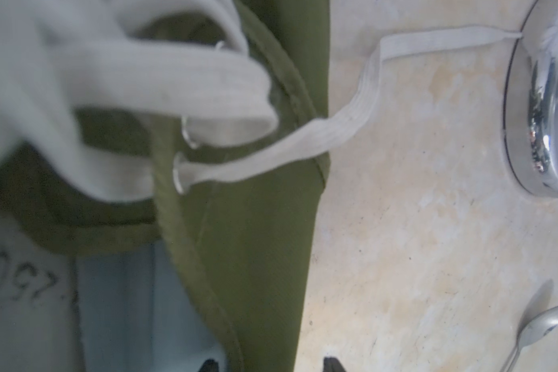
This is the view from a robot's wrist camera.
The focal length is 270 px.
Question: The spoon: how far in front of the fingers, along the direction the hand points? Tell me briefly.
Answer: The spoon: 11.3 centimeters.

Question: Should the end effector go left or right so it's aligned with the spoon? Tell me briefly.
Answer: Right, as far as I can tell.

